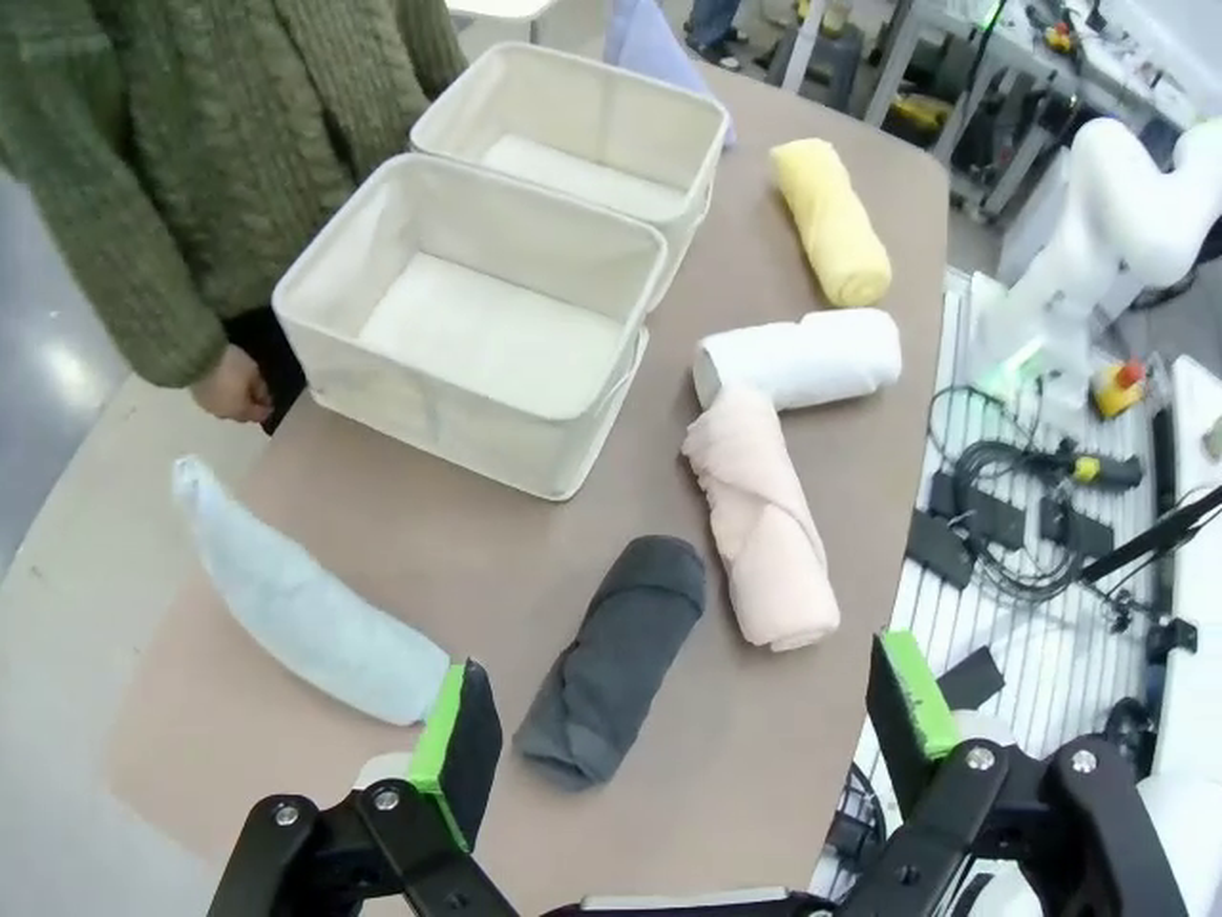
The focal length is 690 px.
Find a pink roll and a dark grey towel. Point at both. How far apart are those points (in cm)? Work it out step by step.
Pink roll: pixel (770, 545), depth ~ 53.6 cm
Dark grey towel: pixel (579, 730), depth ~ 45.2 cm
Offset in the image plane ~ 19.0 cm
Depth offset = 53.6 - 45.2 = 8.4 cm
Distance = sqrt(offset in the image plane**2 + depth offset**2) = sqrt(19.0**2 + 8.4**2) = 20.8 cm
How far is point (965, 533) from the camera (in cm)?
79.1
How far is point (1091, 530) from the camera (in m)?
0.812
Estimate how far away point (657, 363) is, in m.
0.686
